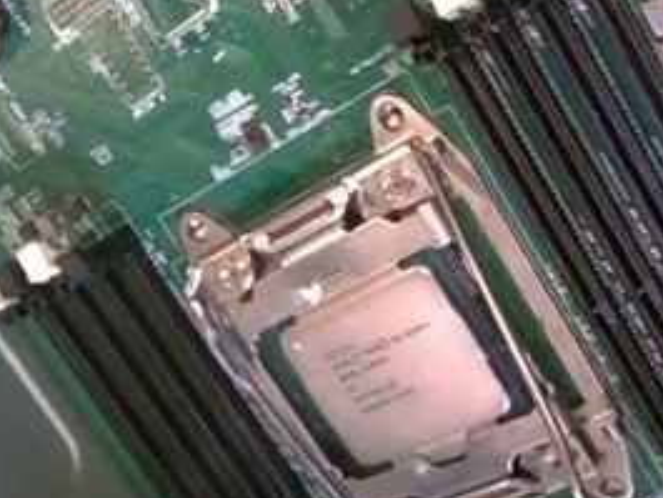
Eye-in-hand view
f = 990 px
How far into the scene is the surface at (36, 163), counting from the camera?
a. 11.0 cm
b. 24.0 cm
b
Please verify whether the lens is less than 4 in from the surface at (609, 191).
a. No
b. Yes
a
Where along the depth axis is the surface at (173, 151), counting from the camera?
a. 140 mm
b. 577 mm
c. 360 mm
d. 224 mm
d
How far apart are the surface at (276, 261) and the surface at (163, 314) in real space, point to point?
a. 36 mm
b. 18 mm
a
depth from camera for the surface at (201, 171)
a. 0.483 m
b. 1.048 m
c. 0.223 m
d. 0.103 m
c
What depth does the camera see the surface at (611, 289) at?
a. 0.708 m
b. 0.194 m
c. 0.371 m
b
